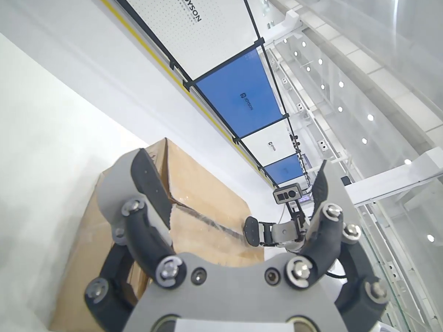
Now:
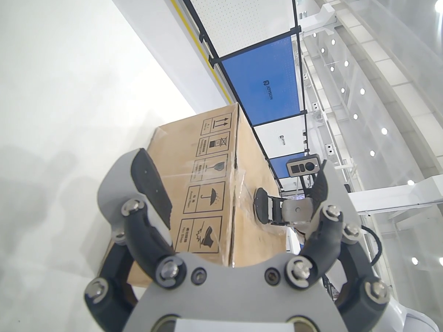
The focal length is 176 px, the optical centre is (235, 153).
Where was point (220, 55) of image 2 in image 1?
[193, 78]
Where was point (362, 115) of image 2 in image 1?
[346, 107]
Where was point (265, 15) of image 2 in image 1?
[227, 34]
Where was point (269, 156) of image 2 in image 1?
[263, 164]
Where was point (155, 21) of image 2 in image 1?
[122, 59]
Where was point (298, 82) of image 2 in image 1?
[274, 89]
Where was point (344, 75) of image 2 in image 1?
[321, 72]
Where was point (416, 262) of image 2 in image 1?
[432, 239]
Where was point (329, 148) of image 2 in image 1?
[322, 144]
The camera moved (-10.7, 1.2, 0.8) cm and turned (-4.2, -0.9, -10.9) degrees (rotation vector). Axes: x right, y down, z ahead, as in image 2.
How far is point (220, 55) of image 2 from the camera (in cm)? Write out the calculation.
Same point in image 1: (193, 78)
Lens distortion: small
Corrected for the turn = (193, 78) rotated by (4.2, 0.9, 10.9) degrees = (211, 56)
Shift in x = 211 - 220 = -9 px, too small to triangulate
Depth by eye ≈ 221.7 cm
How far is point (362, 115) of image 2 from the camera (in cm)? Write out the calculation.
Same point in image 1: (346, 107)
Lens distortion: small
Corrected for the turn = (346, 107) rotated by (4.2, 0.9, 10.9) degrees = (360, 115)
Shift in x = 360 - 362 = -2 px, too small to triangulate
Depth by eye ≈ 608.5 cm
